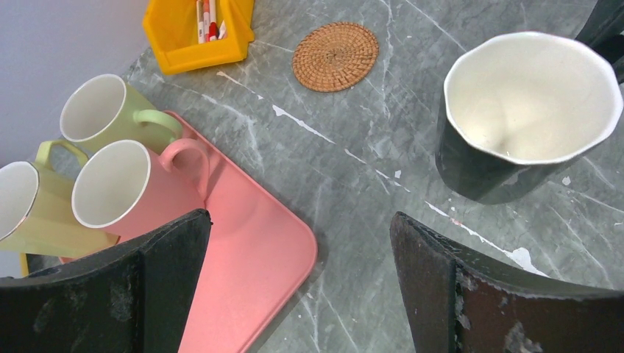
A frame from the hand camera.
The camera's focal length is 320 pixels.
[request] Compared with the right side of the image, does the left side show more or less of the yellow bin at (182,55)?
[reply] More
[request] If the camera pans steadily, which direction, right or left, keeps the pink cup at (120,176) in view the longest?
[reply] Left
